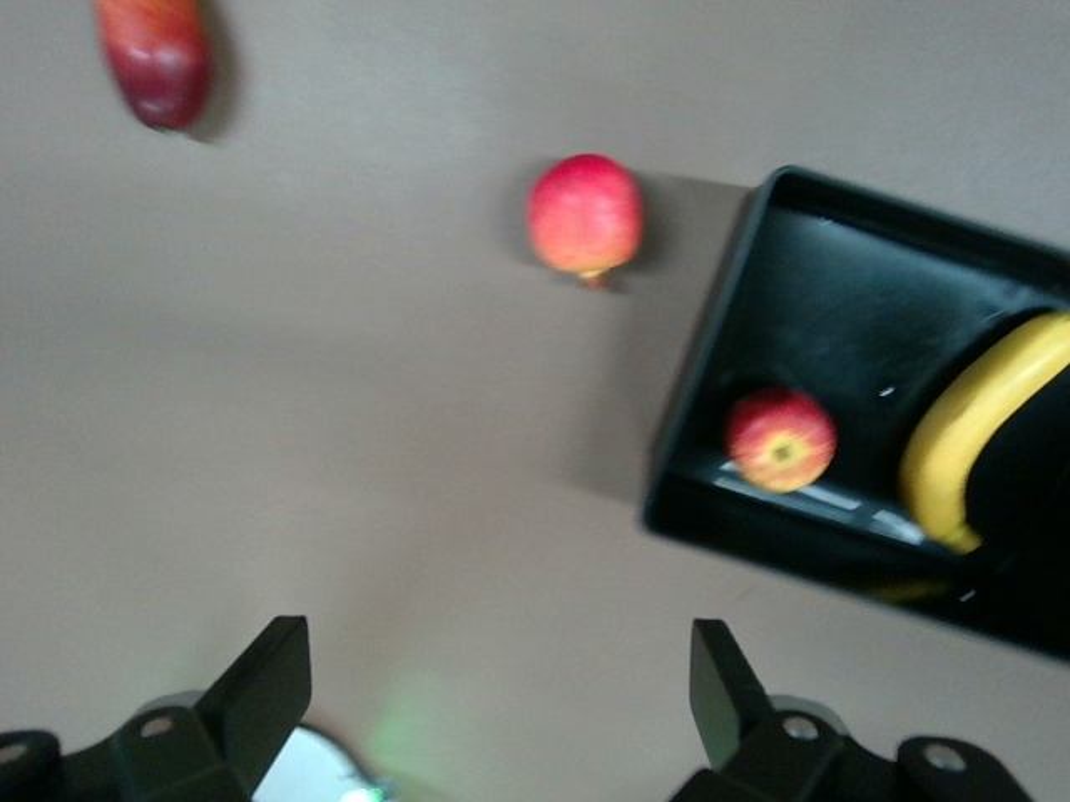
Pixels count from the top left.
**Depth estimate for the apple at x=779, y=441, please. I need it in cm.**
43.7 cm from the camera.

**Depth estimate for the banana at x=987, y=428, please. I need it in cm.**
44.3 cm from the camera.

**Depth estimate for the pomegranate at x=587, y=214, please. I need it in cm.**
40.1 cm from the camera.

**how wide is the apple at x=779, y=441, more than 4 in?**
no

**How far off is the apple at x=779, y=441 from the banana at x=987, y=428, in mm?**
About 147 mm apart.

